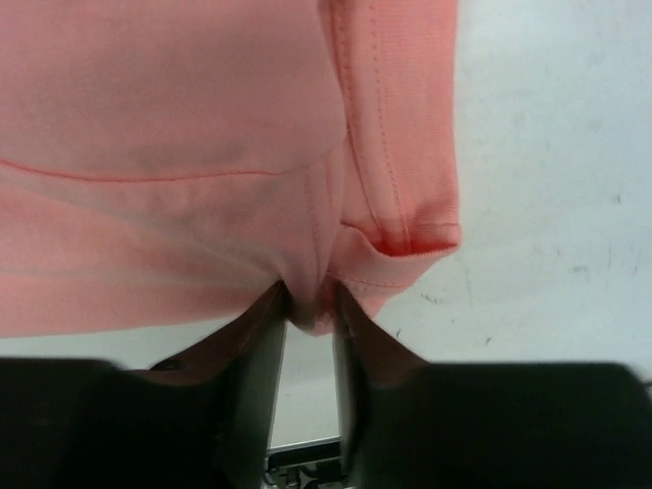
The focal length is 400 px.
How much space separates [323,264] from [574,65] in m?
0.092

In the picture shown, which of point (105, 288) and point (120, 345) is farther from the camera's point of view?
point (120, 345)

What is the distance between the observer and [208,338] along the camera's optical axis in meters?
0.094

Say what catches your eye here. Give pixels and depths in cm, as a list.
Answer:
- sleeve hem [408, 239]: 12.9 cm

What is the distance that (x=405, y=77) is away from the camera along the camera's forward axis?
9.9 cm

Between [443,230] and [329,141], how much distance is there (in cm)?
4.8

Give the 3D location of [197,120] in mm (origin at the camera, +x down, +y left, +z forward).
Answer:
(-33, 32, 100)

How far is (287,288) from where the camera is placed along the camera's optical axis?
0.143m

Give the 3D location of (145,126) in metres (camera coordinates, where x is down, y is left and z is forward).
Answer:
(-0.031, 0.045, 0.099)

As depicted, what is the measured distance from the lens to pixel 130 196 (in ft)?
0.363

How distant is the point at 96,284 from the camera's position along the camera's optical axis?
0.134 m

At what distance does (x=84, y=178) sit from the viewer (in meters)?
0.106

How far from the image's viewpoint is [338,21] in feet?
0.292

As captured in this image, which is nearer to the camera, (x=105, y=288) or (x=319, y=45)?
(x=319, y=45)

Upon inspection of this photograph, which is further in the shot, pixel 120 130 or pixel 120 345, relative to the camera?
pixel 120 345

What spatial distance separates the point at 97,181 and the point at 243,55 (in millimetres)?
53

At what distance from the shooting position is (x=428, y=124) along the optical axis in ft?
0.354

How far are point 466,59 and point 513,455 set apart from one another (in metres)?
0.101
